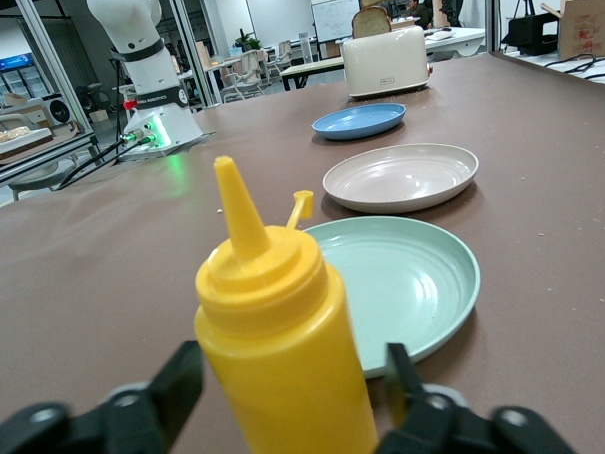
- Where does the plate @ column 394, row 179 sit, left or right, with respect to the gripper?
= right
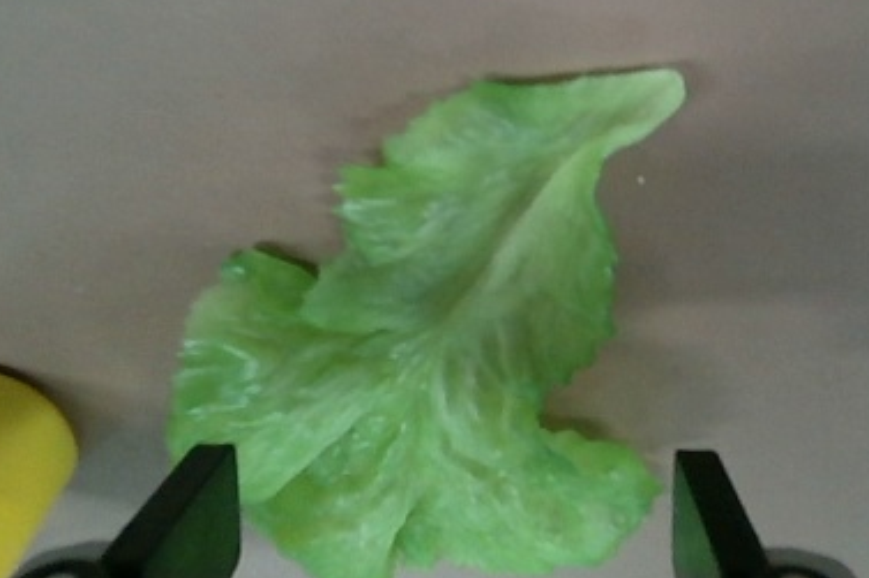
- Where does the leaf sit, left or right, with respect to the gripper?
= left
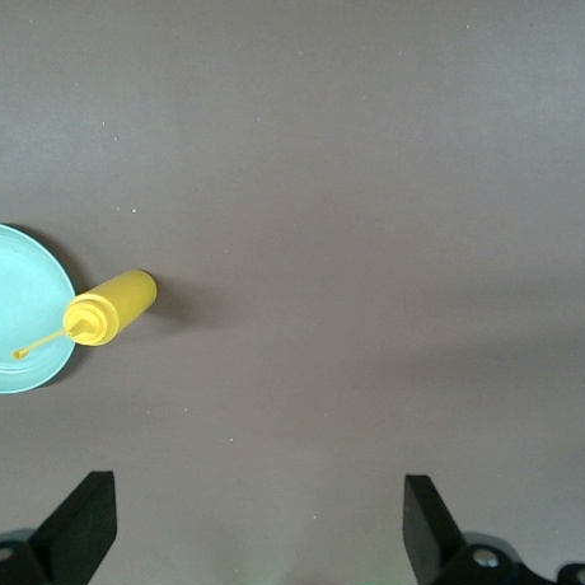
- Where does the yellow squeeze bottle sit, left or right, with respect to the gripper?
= left
